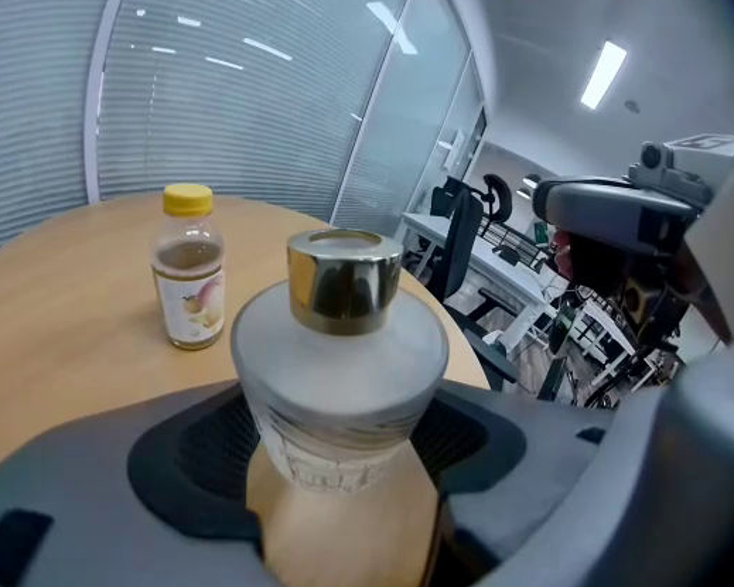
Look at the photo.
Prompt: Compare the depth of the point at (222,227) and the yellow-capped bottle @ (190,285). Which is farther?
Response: the point at (222,227)

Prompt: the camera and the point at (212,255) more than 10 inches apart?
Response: nope

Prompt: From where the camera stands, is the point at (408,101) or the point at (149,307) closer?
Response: the point at (149,307)

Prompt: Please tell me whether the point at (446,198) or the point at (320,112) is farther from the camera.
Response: the point at (446,198)

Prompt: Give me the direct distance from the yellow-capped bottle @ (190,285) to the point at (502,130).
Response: around 172.3 inches

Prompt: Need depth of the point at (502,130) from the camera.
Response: around 106.4 inches

